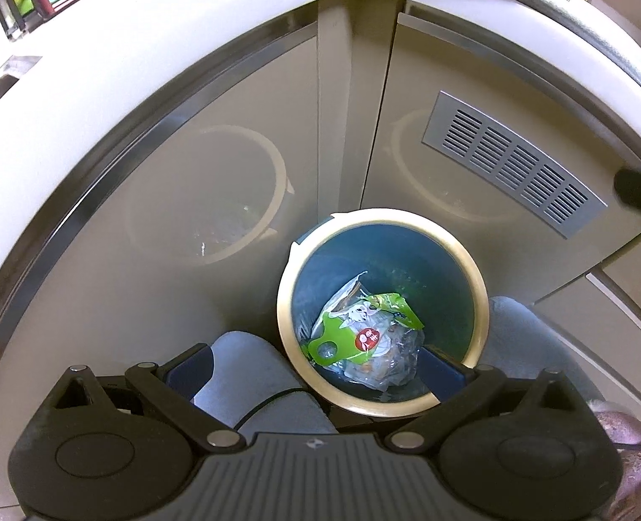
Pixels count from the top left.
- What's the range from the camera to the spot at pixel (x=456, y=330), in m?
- Close to 0.452 metres.
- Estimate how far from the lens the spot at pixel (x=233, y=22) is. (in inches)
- 5.7 inches, roughly.
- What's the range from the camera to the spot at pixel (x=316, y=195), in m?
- Around 0.461 metres.
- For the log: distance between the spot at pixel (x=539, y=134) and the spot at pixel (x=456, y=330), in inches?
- I get 12.5 inches.
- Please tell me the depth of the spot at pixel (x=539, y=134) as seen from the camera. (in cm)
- I'd estimate 24.0 centimetres.
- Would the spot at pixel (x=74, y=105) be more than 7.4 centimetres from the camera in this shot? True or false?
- true
